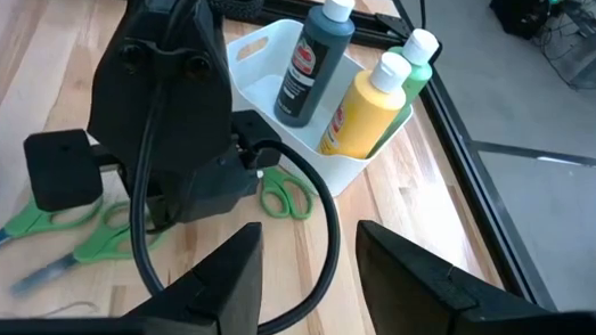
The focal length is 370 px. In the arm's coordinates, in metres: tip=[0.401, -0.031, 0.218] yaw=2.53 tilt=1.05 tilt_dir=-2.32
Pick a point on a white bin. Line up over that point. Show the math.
White bin: at (259, 68)
Going straight down, the gripper lands: below the image
Gap right in the image ≈ 0.003 m
Gap up in the image ≈ 0.350 m
Image right, in the arm's axes = (cos(yaw), sin(yaw)) = (cos(2.53), sin(2.53)) = (-0.819, 0.574)
Image up, in the arm's axes = (-sin(yaw), cos(yaw)) = (-0.574, -0.819)
Move = gap right × image right + gap up × image up = 0.003 × (-0.819, 0.574) + 0.350 × (-0.574, -0.819) = (-0.203, -0.285) m
Target = tip + move = (0.401, -0.031) + (-0.203, -0.285) = (0.198, -0.316) m
Distance to move = √((-0.203)² + (-0.285)²) = 0.350 m
Lined up already (within 0.02 m)? 0.350 ≥ 0.02, so no
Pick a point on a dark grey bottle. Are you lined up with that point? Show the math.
Dark grey bottle: at (327, 31)
Going straight down, the gripper lands: below the image
Gap right in the image ≈ 0.054 m
Gap up in the image ≈ 0.281 m
Image right, in the arm's axes = (cos(yaw), sin(yaw)) = (cos(2.53), sin(2.53)) = (-0.819, 0.574)
Image up, in the arm's axes = (-sin(yaw), cos(yaw)) = (-0.574, -0.819)
Move = gap right × image right + gap up × image up = 0.054 × (-0.819, 0.574) + 0.281 × (-0.574, -0.819) = (-0.206, -0.199) m
Target = tip + move = (0.401, -0.031) + (-0.206, -0.199) = (0.195, -0.230) m
Distance to move = √((-0.206)² + (-0.199)²) = 0.286 m
Lined up (within 0.02 m)? 0.286 ≥ 0.02, so no
